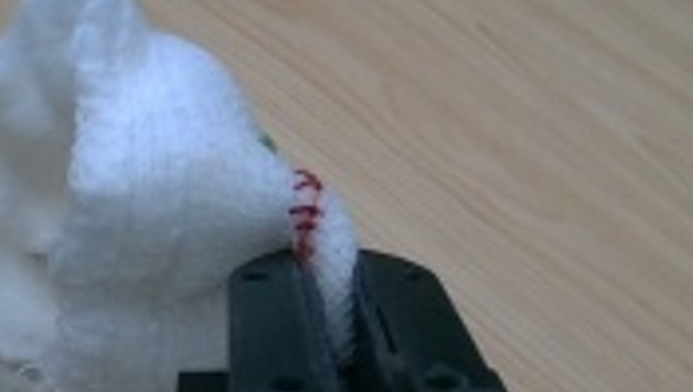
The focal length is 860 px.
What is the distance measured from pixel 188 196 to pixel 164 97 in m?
0.013

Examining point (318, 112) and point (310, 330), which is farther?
point (318, 112)

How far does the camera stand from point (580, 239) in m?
0.274

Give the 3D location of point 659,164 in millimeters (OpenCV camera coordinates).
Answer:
(107, -10, 311)

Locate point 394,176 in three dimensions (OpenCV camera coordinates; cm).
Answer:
(1.4, -0.6, 27.5)

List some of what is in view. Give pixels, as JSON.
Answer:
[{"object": "cloth", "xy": [9, 219]}]

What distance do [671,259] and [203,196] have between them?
21.6cm

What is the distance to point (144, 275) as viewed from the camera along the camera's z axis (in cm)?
10.1

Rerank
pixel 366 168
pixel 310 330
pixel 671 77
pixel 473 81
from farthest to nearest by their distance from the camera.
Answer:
pixel 671 77, pixel 473 81, pixel 366 168, pixel 310 330

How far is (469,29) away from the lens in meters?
0.344

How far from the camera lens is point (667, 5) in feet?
1.289

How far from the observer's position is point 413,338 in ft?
0.281

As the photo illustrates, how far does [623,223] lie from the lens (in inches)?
11.19

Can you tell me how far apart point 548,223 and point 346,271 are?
18.5cm

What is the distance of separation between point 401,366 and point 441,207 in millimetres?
189

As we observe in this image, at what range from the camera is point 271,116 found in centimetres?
28.0

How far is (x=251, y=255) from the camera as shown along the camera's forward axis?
10.2cm
